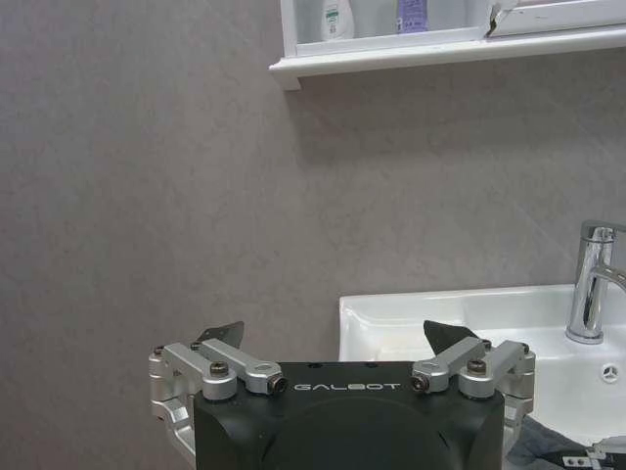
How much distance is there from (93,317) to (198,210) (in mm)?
309

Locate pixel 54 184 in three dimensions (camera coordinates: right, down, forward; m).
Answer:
(-0.479, -0.104, 0.701)

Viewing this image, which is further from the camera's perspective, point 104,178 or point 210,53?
point 104,178

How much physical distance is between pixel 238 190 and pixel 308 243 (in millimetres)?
156

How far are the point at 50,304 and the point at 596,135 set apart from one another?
1.032m

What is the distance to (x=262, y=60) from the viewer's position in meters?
0.634

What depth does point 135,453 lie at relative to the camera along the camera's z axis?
0.808 meters

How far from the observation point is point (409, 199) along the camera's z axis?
666mm

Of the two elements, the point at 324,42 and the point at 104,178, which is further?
the point at 104,178

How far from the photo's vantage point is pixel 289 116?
64.9 centimetres

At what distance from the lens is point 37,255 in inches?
28.72

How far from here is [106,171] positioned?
2.265ft

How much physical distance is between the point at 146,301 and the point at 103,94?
0.380 meters

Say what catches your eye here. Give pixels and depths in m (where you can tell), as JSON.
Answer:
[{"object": "washbasin", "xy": [440, 309]}, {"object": "purple bottle", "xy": [413, 15], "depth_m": 0.534}, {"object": "white bottle", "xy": [336, 19], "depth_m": 0.537}, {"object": "chrome faucet", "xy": [595, 286], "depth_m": 0.586}]

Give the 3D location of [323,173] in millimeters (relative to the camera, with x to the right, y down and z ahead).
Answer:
(15, -116, 666)

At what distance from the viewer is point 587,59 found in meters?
0.603

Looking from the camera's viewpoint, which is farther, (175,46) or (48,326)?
(48,326)

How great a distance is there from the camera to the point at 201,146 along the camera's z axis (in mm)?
670
